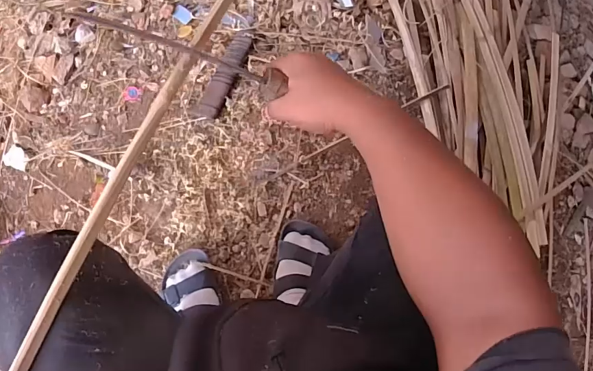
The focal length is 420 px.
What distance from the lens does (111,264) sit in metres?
0.40

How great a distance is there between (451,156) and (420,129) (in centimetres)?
3.6

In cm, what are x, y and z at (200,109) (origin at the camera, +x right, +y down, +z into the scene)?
(-19.4, -16.0, 86.0)

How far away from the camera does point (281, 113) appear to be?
1.415 feet

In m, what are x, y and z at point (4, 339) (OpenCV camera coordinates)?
(-0.282, 0.148, 0.320)

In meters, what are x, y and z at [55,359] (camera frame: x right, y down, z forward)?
(-0.224, 0.164, 0.327)

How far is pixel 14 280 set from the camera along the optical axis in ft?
1.10

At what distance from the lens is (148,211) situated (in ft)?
2.60

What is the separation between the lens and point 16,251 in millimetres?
354

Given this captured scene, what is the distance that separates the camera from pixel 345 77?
0.41 meters

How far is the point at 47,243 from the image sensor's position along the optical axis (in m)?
0.37

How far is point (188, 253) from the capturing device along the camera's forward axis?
2.483ft

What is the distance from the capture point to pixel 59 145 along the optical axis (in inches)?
32.16
